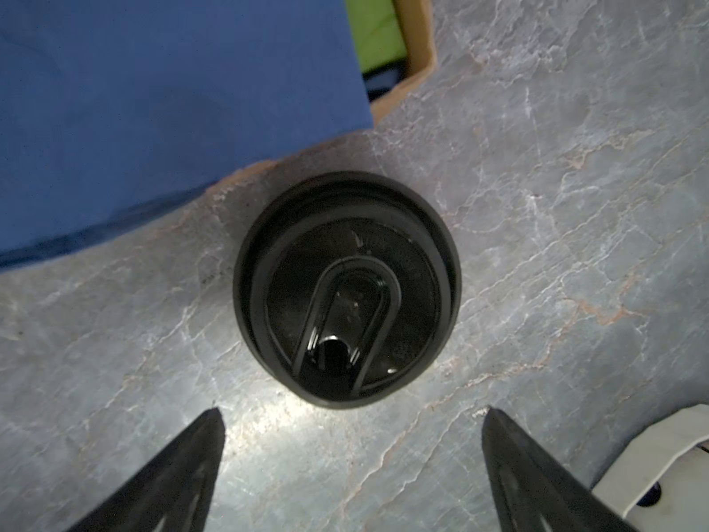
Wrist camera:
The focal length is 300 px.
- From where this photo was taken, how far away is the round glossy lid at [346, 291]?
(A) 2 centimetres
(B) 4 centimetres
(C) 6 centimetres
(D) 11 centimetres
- (D) 11 centimetres
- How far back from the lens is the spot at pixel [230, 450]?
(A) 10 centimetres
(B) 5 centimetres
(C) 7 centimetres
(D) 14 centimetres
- (D) 14 centimetres
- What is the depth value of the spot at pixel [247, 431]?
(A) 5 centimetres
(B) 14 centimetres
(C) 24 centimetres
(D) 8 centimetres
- (B) 14 centimetres
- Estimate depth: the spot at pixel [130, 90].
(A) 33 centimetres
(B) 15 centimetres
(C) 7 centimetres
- (C) 7 centimetres
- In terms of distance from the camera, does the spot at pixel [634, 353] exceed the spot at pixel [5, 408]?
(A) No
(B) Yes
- (B) Yes
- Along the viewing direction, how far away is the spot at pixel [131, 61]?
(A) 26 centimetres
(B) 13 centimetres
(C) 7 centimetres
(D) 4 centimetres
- (C) 7 centimetres
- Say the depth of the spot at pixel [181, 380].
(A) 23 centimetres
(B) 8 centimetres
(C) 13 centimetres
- (C) 13 centimetres
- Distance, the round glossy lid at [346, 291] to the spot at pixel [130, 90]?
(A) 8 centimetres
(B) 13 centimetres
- (A) 8 centimetres
